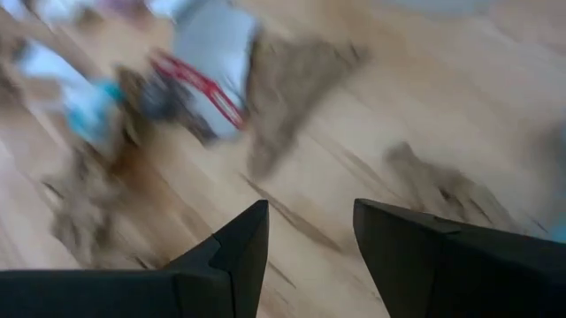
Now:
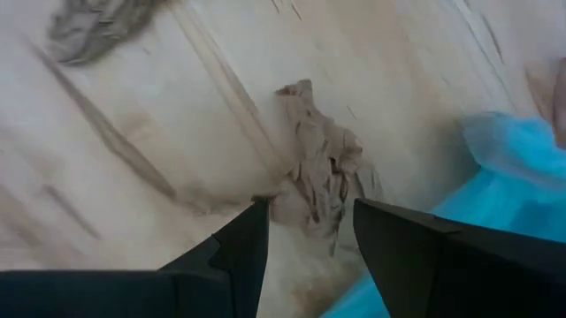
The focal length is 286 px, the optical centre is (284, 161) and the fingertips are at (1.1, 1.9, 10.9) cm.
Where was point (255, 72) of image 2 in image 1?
[368, 151]
